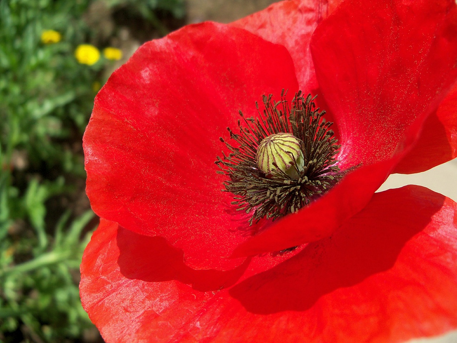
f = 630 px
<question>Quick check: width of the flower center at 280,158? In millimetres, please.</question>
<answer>26 millimetres</answer>
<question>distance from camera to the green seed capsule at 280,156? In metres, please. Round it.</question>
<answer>0.12 metres</answer>
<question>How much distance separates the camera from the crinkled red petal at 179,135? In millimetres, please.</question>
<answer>128 millimetres</answer>
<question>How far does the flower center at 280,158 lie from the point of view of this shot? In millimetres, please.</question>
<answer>125 millimetres</answer>
